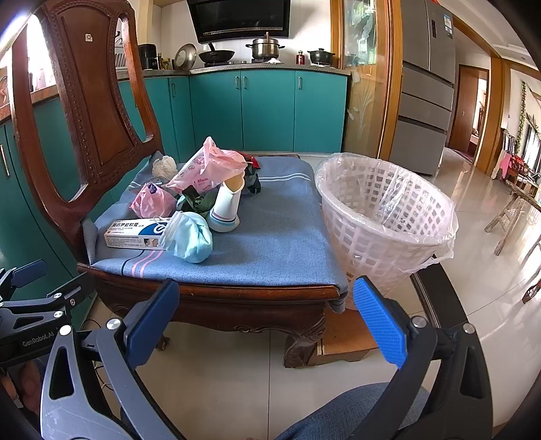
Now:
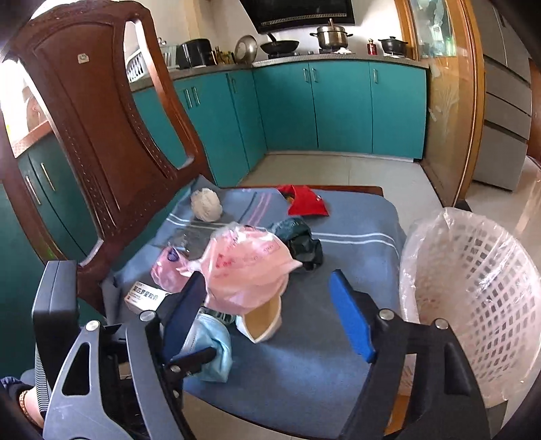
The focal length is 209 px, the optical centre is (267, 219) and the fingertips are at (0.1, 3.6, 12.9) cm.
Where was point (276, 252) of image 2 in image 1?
[238, 154]
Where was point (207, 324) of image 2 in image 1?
[188, 215]
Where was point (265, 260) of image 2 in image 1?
[231, 158]
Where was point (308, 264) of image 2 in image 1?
[251, 189]
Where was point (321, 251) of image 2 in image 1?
[258, 181]
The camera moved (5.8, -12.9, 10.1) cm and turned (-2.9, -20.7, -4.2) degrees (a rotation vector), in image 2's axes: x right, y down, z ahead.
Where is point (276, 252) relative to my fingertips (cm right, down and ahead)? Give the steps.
In image 1: (238, 154)
Lens distortion: small
Without the rotation = (238, 154) rotated by (2.9, 20.7, 4.2) degrees = (320, 141)
Shift in y = 141 - 252 = -111 px
Pixels from centre = 141 - 219 = -78 px
Depth = (focal length * move down - pixels from centre * move ahead) / shift = (209 * (-12.9) - (-78) * 10.1) / (-111) = (-2696.1 - (-787.8)) / (-111) = -1908.3 / (-111) = 17.2 cm
Right of the camera = (x - centre x) * depth / focal length = (276 - 267) * 17.2 / 209 = 0.7 cm
Down from the camera = (y - centre y) * depth / focal length = (252 - 219) * 17.2 / 209 = 2.7 cm
From the fingertips = (right, down, depth) - fingertips = (0.7, 2.7, 17.2) - (0.1, 3.6, 12.9) = (0.6, -0.9, 4.3) cm
Is that point where the fingertips would close? no
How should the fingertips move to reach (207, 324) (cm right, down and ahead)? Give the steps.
In image 1: (188, 215)
Lens distortion: too large to triangulate
Estimated depth ≈ 18.4 cm
Right of the camera ≈ -6.1 cm
Down from the camera ≈ 10.5 cm
From the fingertips = (right, down, depth) - fingertips = (-6.1, 10.5, 18.4) - (0.1, 3.6, 12.9) = (-6.2, 6.9, 5.5) cm
Is that point where the fingertips would close? no
